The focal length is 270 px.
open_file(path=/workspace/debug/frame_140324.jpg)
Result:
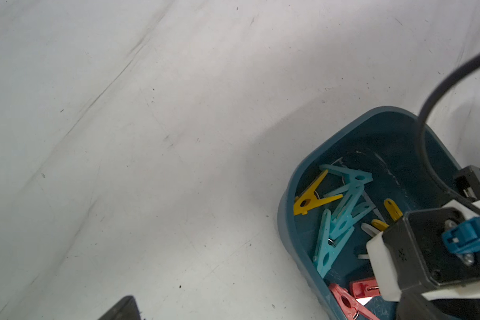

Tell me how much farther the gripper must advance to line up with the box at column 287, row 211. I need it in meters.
0.083 m

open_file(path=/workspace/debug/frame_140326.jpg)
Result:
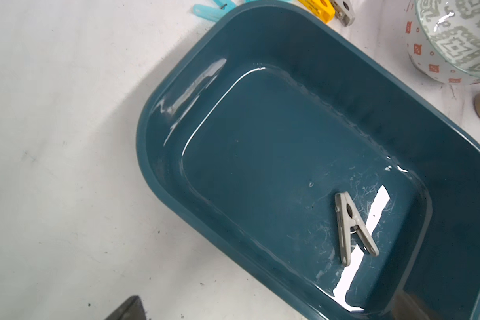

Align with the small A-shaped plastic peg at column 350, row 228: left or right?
right

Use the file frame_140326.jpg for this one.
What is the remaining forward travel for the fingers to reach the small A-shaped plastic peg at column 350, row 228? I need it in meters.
0.111 m

